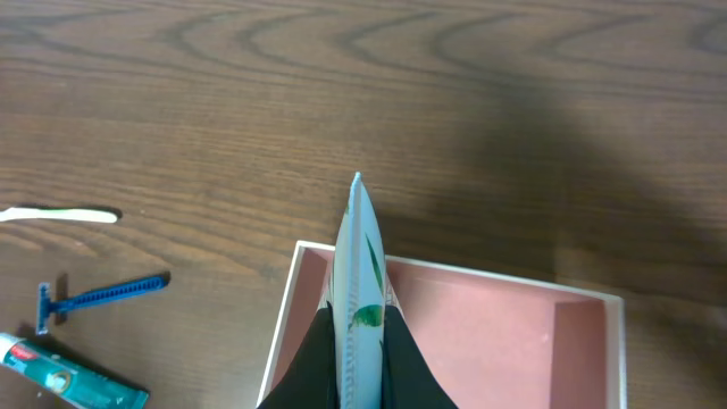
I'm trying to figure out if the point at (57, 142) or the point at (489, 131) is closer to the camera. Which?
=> point at (489, 131)
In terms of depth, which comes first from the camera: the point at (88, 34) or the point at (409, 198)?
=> point at (409, 198)
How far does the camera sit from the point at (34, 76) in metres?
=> 0.415
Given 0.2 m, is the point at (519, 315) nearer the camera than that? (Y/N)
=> N.
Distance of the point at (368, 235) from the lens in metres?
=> 0.088
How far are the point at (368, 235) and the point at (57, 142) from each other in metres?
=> 0.445
